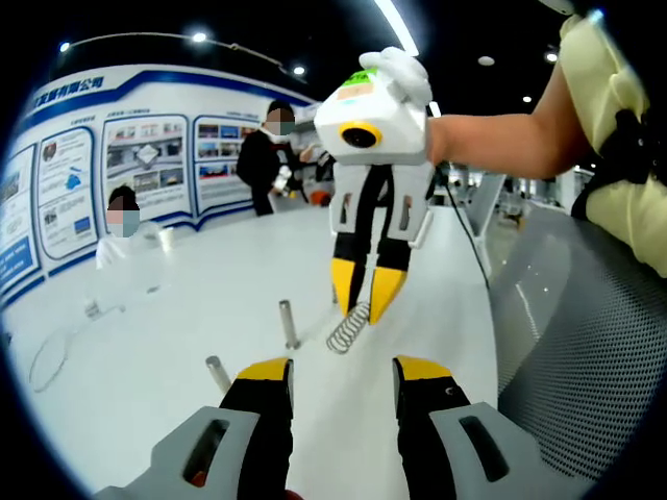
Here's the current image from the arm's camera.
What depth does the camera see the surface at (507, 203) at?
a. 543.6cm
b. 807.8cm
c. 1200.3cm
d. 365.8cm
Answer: d
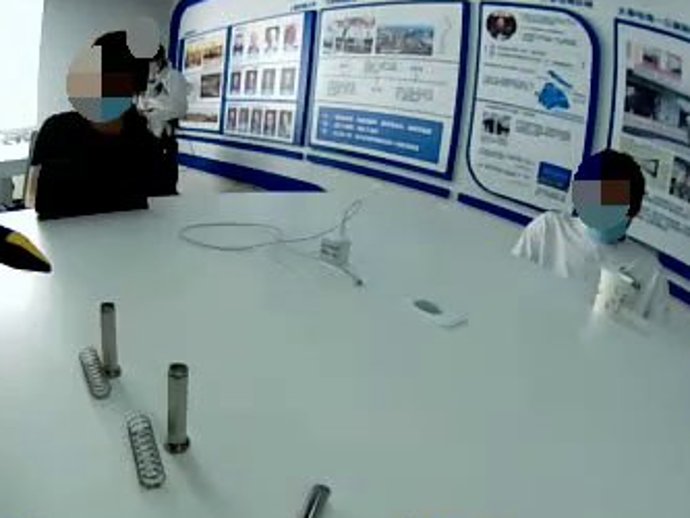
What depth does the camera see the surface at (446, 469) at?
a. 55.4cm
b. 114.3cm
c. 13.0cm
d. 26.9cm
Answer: d
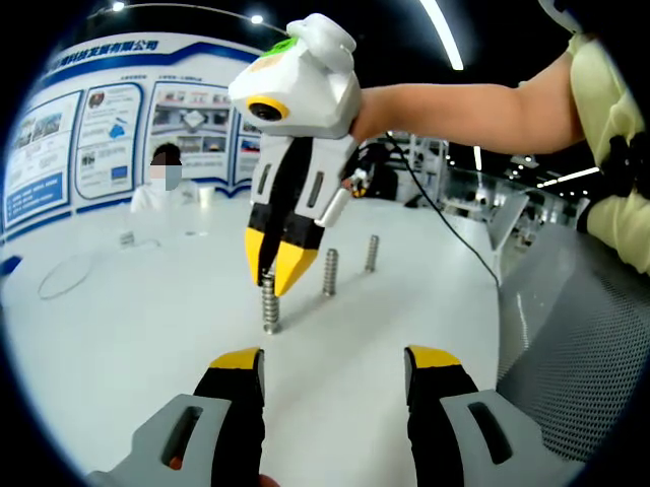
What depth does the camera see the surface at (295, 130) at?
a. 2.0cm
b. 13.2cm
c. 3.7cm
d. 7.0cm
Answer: b
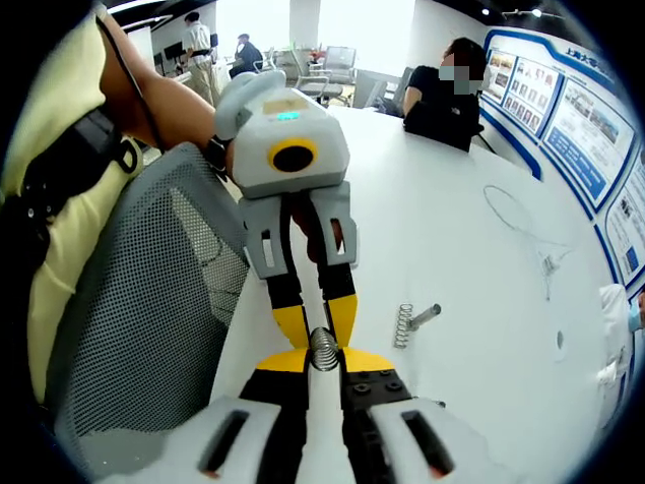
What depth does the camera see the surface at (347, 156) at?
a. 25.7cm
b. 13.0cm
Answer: b
